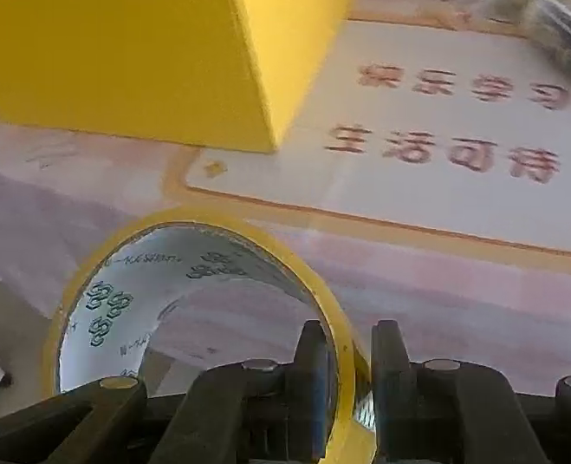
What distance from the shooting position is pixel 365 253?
1.076ft

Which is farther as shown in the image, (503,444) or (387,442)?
(387,442)

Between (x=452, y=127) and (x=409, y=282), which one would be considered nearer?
(x=409, y=282)

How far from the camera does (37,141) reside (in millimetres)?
439

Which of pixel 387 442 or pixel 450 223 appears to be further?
pixel 450 223

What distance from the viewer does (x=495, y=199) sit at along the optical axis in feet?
1.097

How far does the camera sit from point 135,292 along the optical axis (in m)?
0.164

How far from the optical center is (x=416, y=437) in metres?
0.091

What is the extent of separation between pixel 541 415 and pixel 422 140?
30.3cm

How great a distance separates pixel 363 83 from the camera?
1.365 feet

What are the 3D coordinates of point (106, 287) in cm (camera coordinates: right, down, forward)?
(-4.5, 1.4, 15.7)

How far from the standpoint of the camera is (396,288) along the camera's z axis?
31.6cm

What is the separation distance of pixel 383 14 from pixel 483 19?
7.6 centimetres

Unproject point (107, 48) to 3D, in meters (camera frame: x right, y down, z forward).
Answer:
(-0.105, -0.105, 0.358)

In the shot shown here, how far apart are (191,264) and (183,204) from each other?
0.695ft

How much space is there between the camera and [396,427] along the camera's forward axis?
9.1cm

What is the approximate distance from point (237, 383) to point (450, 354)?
0.843 ft
